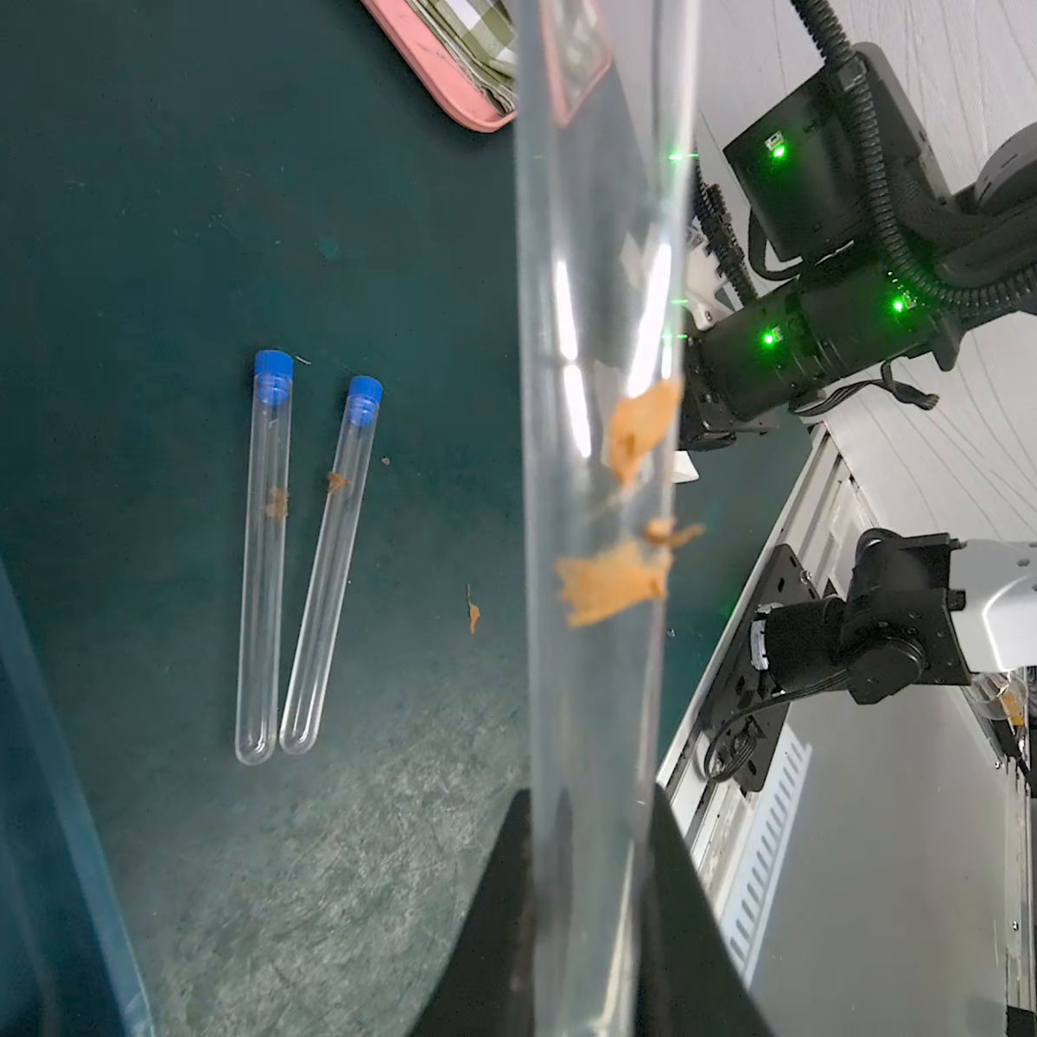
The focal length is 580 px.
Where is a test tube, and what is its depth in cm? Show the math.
Pixel: (314, 653)
Edge pixels: (295, 753), (366, 376)
Span in pixels = √((366 - 295)² + (753 - 376)²) = 384 px
True span ≈ 16.0 cm
Depth = focal length · true span / span in pixels = 580 · 16.0 / 384 = 24.2 cm
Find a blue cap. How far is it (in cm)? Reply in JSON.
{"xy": [366, 391], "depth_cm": 28.5}
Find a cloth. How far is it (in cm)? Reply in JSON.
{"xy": [487, 34], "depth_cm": 42.6}
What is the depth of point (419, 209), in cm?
35.0
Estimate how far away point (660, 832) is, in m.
0.082
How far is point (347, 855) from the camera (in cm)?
23.3
